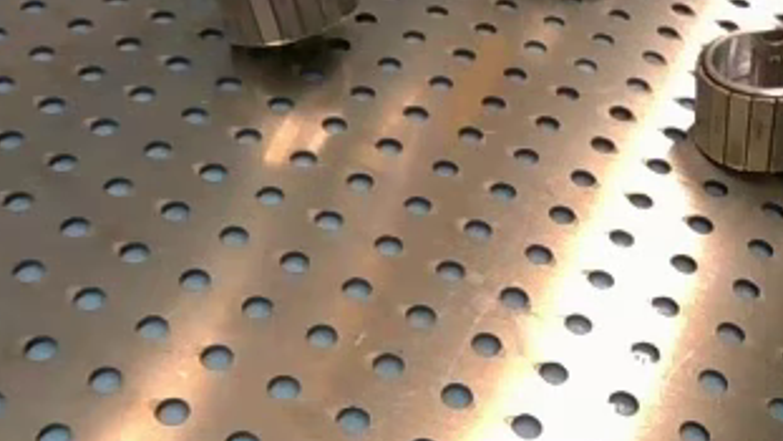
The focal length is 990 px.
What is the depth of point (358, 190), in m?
0.242
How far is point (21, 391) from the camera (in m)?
0.193
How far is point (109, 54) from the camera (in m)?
0.264
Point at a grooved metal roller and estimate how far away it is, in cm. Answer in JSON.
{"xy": [771, 86], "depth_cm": 24.9}
